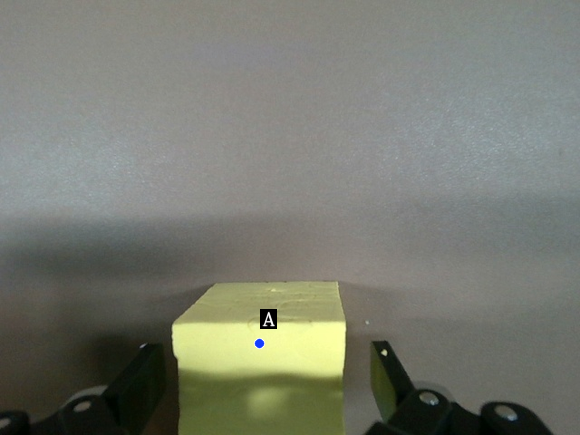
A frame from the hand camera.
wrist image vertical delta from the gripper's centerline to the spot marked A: up by 2.2 cm
